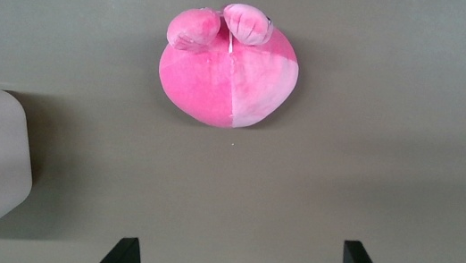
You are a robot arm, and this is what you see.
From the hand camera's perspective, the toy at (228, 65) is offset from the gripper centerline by 3.8 in up.
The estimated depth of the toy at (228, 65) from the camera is 15.8 in.
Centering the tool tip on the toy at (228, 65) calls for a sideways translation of 1.3 in left.
